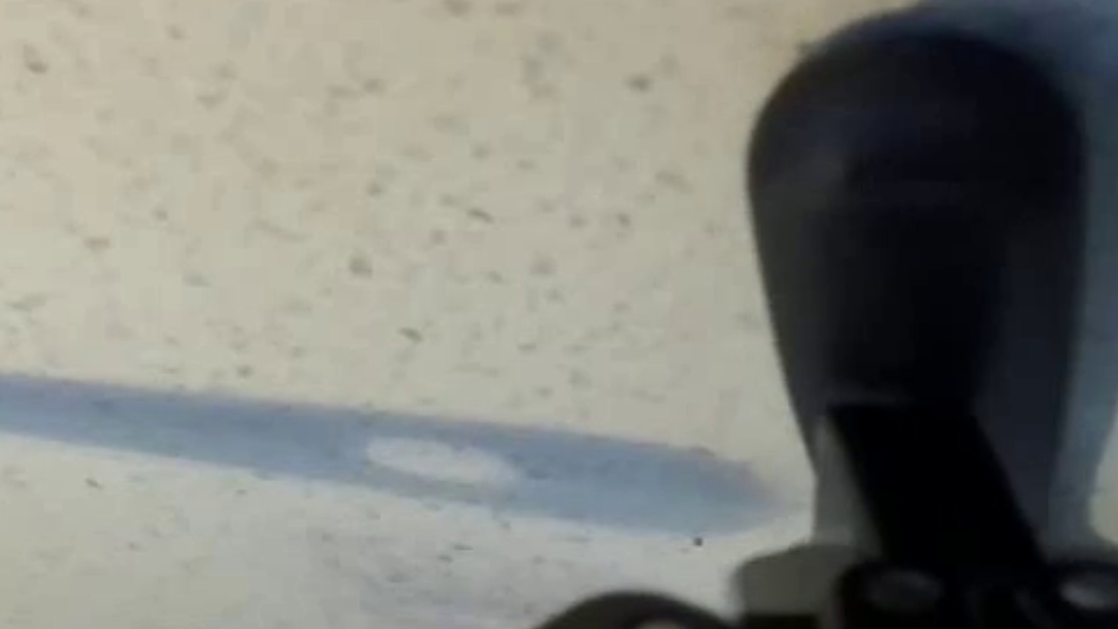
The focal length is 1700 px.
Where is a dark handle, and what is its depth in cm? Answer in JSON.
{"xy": [910, 133], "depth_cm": 14.1}
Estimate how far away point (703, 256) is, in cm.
18.0
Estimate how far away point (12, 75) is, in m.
0.166
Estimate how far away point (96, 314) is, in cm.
21.3
